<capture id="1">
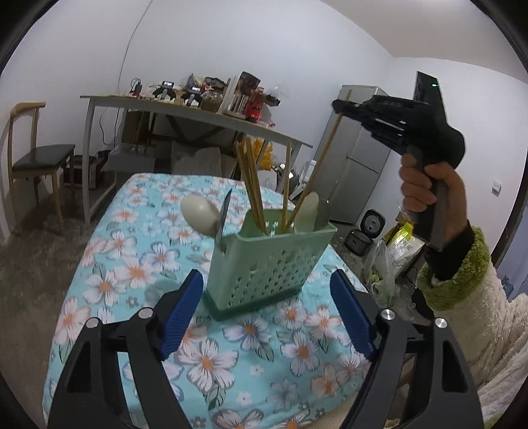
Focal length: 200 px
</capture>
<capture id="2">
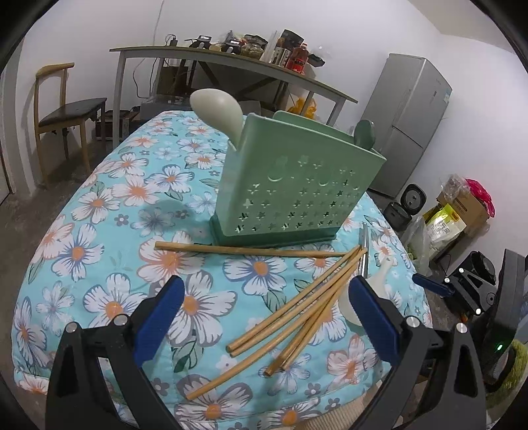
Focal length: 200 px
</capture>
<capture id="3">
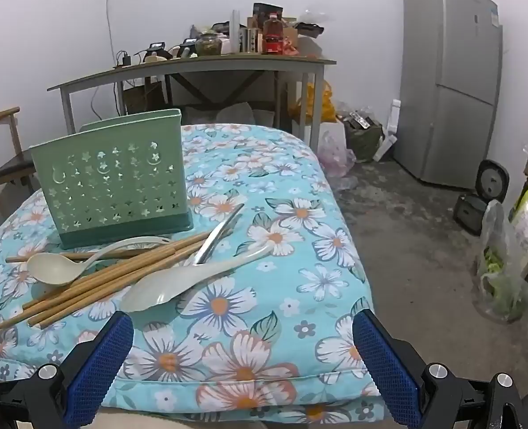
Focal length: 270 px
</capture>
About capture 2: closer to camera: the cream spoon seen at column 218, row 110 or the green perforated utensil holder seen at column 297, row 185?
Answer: The cream spoon.
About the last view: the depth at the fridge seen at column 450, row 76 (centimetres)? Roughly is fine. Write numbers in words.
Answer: One hundred thirty-seven centimetres.
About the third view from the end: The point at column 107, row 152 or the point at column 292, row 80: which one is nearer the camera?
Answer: The point at column 107, row 152.
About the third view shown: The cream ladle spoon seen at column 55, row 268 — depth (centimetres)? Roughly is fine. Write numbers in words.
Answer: Twenty-three centimetres.
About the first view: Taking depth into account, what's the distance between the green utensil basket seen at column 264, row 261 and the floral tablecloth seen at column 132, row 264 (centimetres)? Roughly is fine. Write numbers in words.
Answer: Twenty-one centimetres.
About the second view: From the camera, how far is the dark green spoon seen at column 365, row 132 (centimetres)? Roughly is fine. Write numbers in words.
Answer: Twenty-two centimetres.
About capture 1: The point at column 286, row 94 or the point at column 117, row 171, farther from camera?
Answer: The point at column 286, row 94.
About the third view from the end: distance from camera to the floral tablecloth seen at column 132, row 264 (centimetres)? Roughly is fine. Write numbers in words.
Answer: Twenty-seven centimetres.
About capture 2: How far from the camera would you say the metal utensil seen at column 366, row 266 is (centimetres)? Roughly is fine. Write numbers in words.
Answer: Twenty-seven centimetres.
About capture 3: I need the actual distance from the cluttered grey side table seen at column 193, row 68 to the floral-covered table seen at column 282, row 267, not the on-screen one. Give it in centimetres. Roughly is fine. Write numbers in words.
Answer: Ninety-two centimetres.
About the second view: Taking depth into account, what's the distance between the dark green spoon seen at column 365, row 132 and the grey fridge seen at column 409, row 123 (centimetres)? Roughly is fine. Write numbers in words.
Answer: Two hundred centimetres.
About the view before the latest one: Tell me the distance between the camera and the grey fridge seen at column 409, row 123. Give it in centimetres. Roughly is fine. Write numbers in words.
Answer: One hundred forty-five centimetres.
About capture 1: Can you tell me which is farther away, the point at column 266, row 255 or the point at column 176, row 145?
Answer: The point at column 176, row 145.
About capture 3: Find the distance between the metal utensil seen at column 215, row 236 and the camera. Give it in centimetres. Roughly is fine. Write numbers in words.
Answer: Thirty centimetres.
